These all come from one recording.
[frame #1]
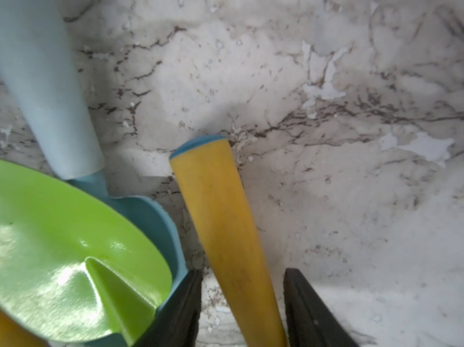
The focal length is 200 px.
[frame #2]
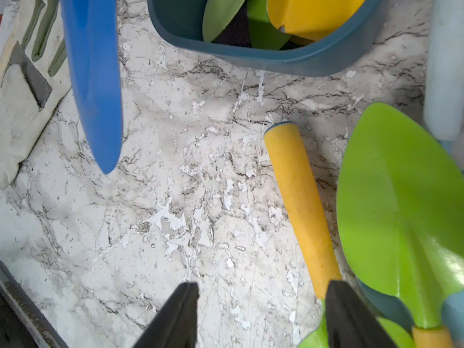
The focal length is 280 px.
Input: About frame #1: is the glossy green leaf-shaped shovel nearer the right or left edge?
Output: Left.
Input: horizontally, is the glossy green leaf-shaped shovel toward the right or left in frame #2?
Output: Right.
